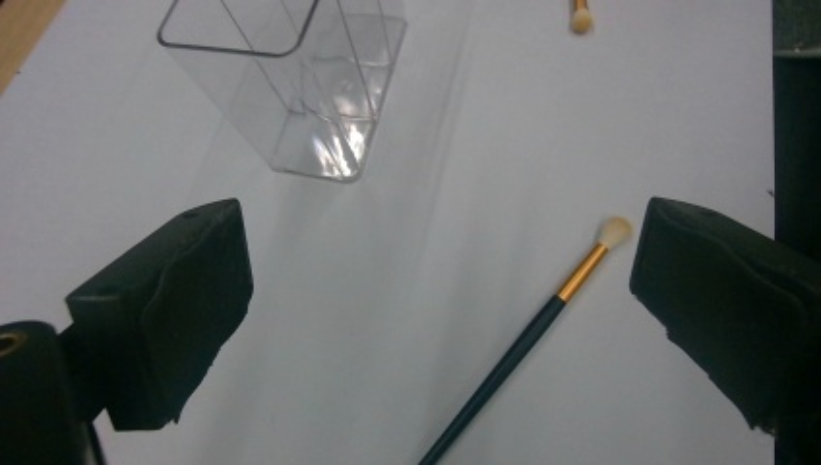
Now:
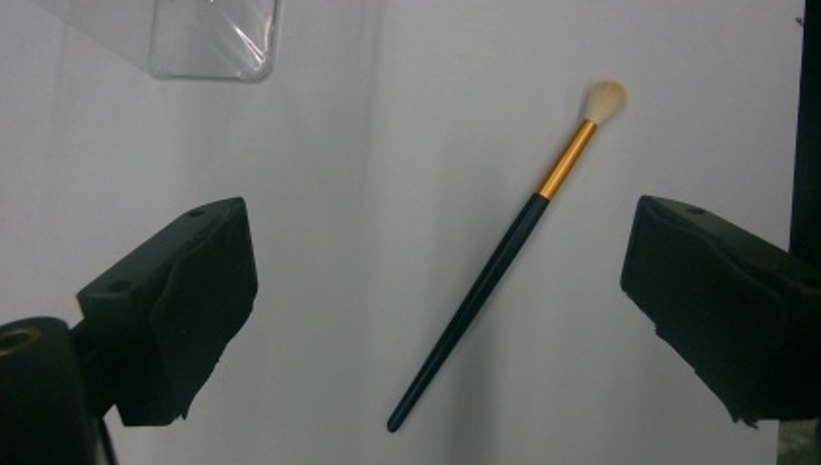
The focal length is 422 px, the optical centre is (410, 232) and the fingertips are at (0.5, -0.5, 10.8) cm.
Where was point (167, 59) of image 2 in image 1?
[285, 158]
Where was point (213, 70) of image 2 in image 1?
[317, 170]
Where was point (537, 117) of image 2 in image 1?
[560, 236]
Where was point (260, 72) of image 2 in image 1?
[351, 176]
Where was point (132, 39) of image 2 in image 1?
[265, 141]
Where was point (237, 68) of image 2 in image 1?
[335, 171]
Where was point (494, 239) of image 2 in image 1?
[517, 328]
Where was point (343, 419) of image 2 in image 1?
out of view
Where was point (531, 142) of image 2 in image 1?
[554, 255]
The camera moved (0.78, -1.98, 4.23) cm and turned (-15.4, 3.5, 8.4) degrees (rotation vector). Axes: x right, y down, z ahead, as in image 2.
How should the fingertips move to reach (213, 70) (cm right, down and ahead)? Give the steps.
Match in image 1: (317, 170)
Lens distortion: small
Without the rotation = (317, 170) rotated by (15.4, -3.5, -8.4) degrees = (263, 63)
Disparity in x = 263 - 213 = 50 px
Pixels from centre = 263 - 410 = -147 px
Depth = (focal length * move right - pixels from centre * move ahead) / disparity = (422 * 0.78 - (-147) * 4.23) / 50 = (329.16 - (-621.81)) / 50 = 950.97 / 50 = 19.0 cm
Right of the camera ~ -9.0 cm
Down from the camera ~ -7.4 cm
Offset = (right, down, depth) - fingertips = (-9.0, -7.4, 19.0) - (0.5, -0.5, 10.8) = (-9.5, -6.9, 8.2) cm
Between the fingers? no
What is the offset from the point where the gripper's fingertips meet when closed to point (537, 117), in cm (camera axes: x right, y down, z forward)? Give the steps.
Match in image 1: (560, 236)
Lens distortion: small
Without the rotation = (560, 236) rotated by (15.4, -3.5, -8.4) degrees = (527, 101)
Disparity in y = 101 - 117 = -16 px
Pixels from centre = 101 - 232 = -131 px
Depth = (focal length * move down - pixels from centre * move ahead) / disparity = (422 * (-1.98) - (-131) * 4.23) / (-16) = (-835.56 - (-554.13)) / (-16) = -281.43 / (-16) = 17.6 cm
Right of the camera = (x - centre x) * depth / focal length = (537 - 410) * 17.6 / 422 = 5.3 cm
Down from the camera = (y - centre y) * depth / focal length = (117 - 232) * 17.6 / 422 = -4.8 cm
Offset = (right, down, depth) - fingertips = (5.3, -4.8, 17.6) - (0.5, -0.5, 10.8) = (4.8, -4.3, 6.8) cm
Between the fingers? no
